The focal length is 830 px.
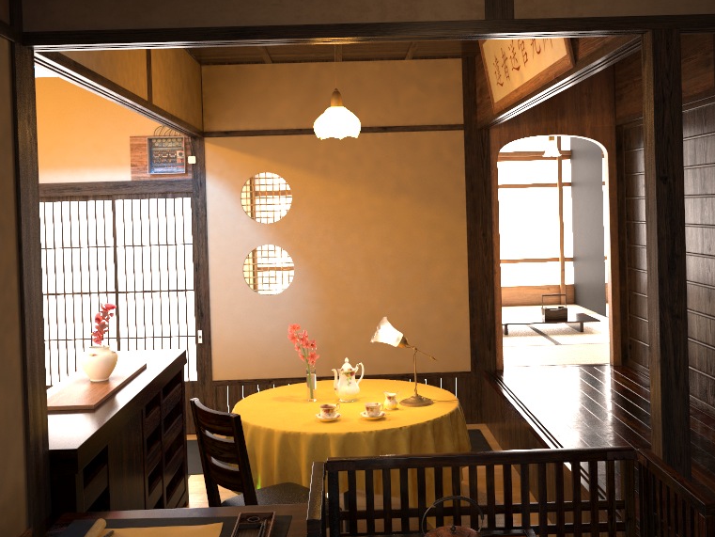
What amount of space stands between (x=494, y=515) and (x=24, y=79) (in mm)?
2287

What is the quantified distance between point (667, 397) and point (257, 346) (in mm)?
4347

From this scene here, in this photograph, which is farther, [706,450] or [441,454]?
[706,450]

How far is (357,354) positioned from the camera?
695 cm

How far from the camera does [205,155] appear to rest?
6.81m

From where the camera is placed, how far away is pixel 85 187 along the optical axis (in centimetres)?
680

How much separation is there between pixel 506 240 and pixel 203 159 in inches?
372

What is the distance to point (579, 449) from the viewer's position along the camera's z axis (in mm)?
3034

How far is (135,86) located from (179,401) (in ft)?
6.40

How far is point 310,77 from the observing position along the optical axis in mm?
6779

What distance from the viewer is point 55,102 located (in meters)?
6.75

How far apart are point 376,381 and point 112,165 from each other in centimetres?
296

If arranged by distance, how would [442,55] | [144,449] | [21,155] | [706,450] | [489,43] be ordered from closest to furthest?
[21,155] < [144,449] < [706,450] < [489,43] < [442,55]

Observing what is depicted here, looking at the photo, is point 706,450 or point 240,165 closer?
point 706,450

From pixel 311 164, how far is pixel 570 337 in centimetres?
344

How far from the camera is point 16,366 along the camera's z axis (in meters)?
2.87

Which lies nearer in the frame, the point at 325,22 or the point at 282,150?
the point at 325,22

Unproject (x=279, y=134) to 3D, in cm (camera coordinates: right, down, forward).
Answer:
(-64, -110, 680)

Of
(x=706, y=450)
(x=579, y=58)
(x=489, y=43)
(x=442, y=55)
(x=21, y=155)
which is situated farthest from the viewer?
(x=442, y=55)

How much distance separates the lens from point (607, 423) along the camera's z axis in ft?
17.2

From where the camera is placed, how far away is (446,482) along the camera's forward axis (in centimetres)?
456

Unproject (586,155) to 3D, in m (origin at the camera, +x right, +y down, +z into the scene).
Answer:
(2.87, -1.41, 10.35)

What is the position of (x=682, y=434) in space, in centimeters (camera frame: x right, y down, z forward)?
(118, 60, 306)
